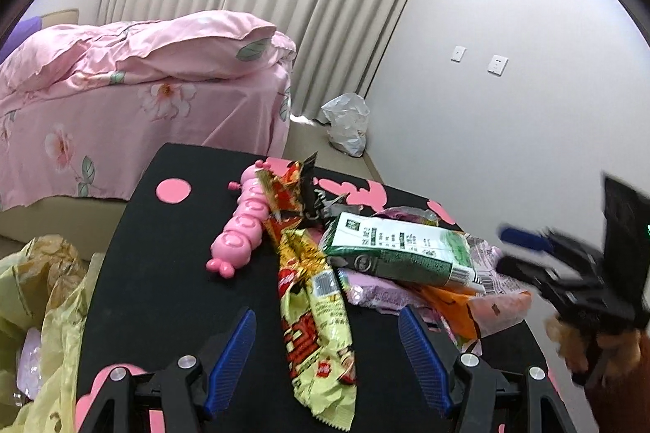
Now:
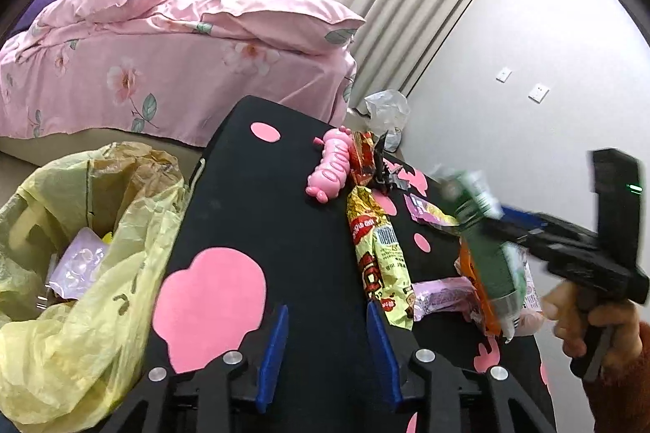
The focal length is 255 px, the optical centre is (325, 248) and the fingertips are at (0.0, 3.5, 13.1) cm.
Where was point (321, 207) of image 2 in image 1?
[229, 282]
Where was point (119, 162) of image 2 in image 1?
[37, 264]
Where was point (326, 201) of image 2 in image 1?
[233, 274]
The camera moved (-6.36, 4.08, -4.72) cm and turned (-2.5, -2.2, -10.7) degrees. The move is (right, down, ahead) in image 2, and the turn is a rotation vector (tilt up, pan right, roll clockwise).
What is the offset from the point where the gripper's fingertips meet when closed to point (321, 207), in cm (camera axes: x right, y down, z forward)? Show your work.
Match in image 1: (229, 282)
Lens distortion: small
With the camera's turn undone = (229, 282) rotated by (2.5, 2.2, 10.7) degrees = (237, 253)
Shift in x = 237 − 321 = -84 px
Pixels from centre = 237 − 325 = -88 px
Depth = (focal length × move right − pixels from centre × move ahead) / shift = (255 × (-6.36) − (-88) × (-4.72)) / (-84) = (-1621.8 − 415.36) / (-84) = -2037.16 / (-84) = 24.3 cm
Right of the camera = (x − centre x) × depth / focal length = (321 − 325) × 24.3 / 255 = -0.4 cm
Down from the camera = (y − centre y) × depth / focal length = (207 − 248) × 24.3 / 255 = -3.9 cm
Offset = (right, down, depth) − fingertips = (-0.4, -3.9, 24.3) − (0.0, 3.5, 13.1) = (-0.4, -7.4, 11.2) cm
Between the fingers? no
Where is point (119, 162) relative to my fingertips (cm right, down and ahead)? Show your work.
Match in image 1: (37, 264)
Lens distortion: too large to triangulate
Depth by eye ≈ 17.0 cm
Right of the camera ≈ -19.3 cm
Down from the camera ≈ -8.0 cm
Offset = (right, down, depth) − fingertips = (-19.3, -8.0, 17.0) − (0.0, 3.5, 13.1) = (-19.3, -11.5, 3.9) cm
Between the fingers? no
